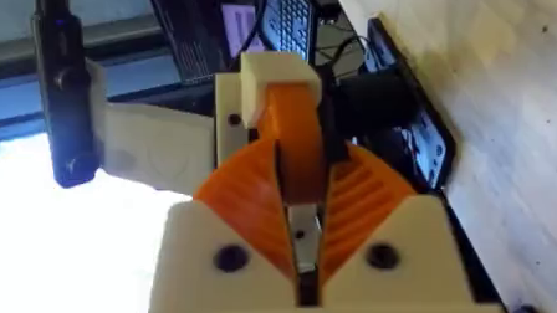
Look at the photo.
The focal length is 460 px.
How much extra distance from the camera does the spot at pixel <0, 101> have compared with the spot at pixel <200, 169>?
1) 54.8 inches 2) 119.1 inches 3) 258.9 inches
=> 2
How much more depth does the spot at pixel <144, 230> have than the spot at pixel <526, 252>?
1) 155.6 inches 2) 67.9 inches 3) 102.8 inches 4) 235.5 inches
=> 3
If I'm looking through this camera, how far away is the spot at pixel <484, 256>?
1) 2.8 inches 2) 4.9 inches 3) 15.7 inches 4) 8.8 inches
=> 3
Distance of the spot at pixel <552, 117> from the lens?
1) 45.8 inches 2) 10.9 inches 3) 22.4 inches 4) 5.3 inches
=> 2
